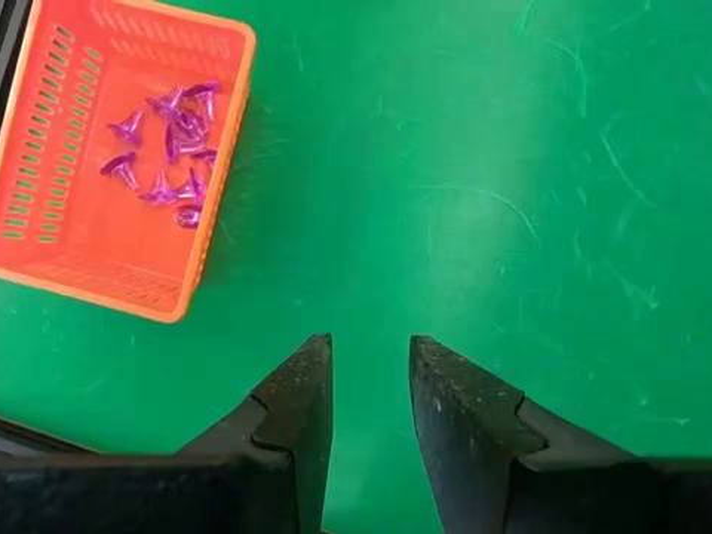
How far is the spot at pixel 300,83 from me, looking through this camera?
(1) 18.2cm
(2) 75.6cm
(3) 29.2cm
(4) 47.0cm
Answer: 3
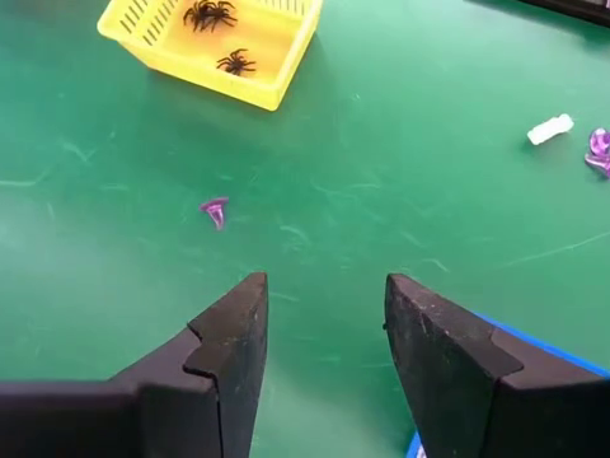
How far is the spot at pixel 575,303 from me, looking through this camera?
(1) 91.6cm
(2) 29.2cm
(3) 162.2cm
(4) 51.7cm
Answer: 2
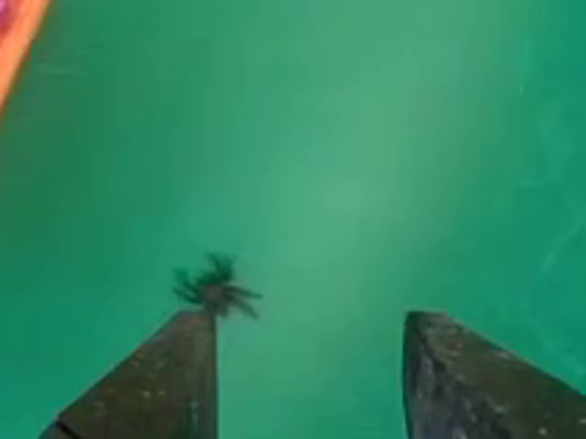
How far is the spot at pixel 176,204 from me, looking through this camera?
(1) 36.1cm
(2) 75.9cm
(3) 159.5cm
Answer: 1
